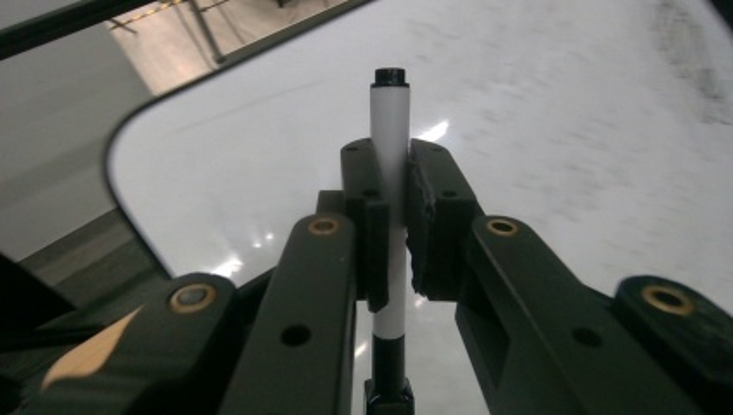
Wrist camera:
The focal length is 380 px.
What's the straight distance from the whiteboard at column 560, row 130 over to point column 56, row 163? [inches]
It's about 55.0 inches.
What's the length of the vector from point column 669, row 116 to the white marker at column 388, row 130? [inches]
Estimated: 9.5 inches.
What's the distance from my viewpoint to point column 99, row 130? [inches]
Its depth is about 45.3 inches.
Judging by depth only, is the white marker at column 388, row 130 nearer to the viewer than point column 370, row 66?
Yes
Looking at this photo, what's the depth of the whiteboard at column 560, row 130? [inches]
Depth: 8.7 inches.
Could you estimate how far point column 64, row 284 is from the camera? [inches]
Roughly 48.1 inches.
What distance separates point column 237, row 97 from the camera? [inches]
I'd estimate 7.0 inches.
